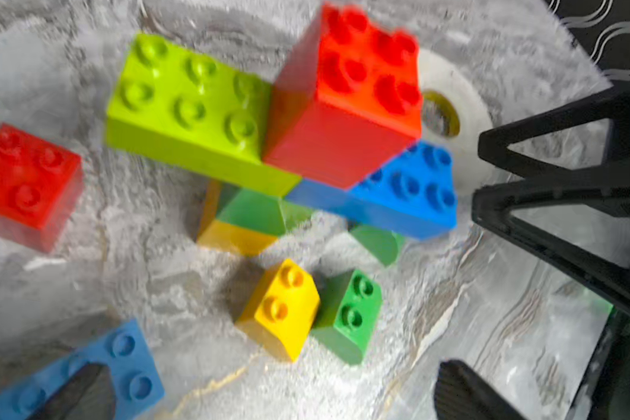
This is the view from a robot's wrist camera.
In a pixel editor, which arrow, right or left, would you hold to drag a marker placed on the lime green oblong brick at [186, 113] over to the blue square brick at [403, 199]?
Right.
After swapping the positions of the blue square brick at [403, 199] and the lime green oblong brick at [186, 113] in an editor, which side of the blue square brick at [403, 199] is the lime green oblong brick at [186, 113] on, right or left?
Right.
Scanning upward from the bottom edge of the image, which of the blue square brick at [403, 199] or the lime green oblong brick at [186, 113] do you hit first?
The blue square brick.
